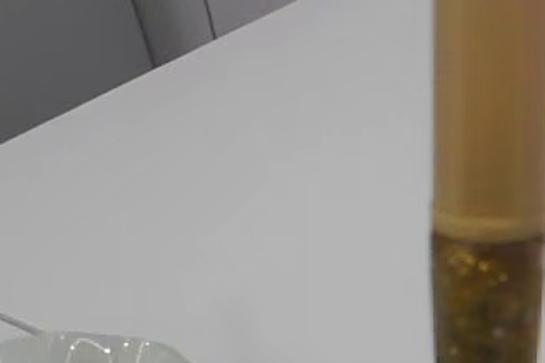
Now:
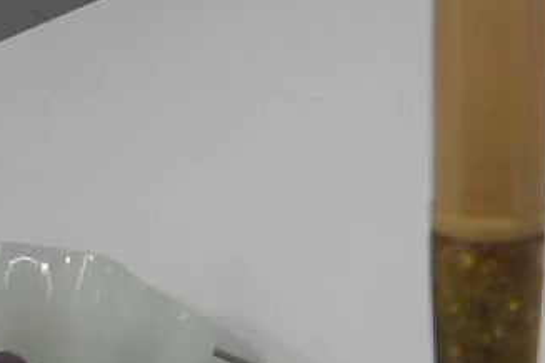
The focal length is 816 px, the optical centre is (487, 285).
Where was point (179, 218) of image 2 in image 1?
[220, 297]
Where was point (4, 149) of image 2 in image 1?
[54, 234]
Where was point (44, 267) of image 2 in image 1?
[106, 351]
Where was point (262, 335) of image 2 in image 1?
out of view
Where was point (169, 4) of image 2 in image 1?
[202, 87]
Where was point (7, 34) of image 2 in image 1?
[46, 114]
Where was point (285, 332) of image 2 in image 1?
out of view
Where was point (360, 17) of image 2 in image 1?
[383, 94]
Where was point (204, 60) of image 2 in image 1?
[237, 142]
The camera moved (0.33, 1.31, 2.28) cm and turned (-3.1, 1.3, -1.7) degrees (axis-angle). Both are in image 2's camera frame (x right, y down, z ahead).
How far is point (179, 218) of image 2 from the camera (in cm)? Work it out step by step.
Match in image 1: (220, 297)
Lens distortion: small
Without the rotation = (220, 297) rotated by (3.1, -1.3, 1.7) degrees = (200, 244)
Shift in y = 244 − 218 = 26 px
Pixels from centre = 244 − 285 = -41 px
Depth = (focal length × move down − pixels from centre × move ahead) ÷ shift = (816 × 1.31 − (-41) × 2.28) ÷ 26 = (1068.96 − (-93.48)) ÷ 26 = 1162.44 ÷ 26 = 44.7 cm
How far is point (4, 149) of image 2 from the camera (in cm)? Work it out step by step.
Match in image 1: (54, 234)
Lens distortion: too large to triangulate
Depth by eye ≈ 51.8 cm
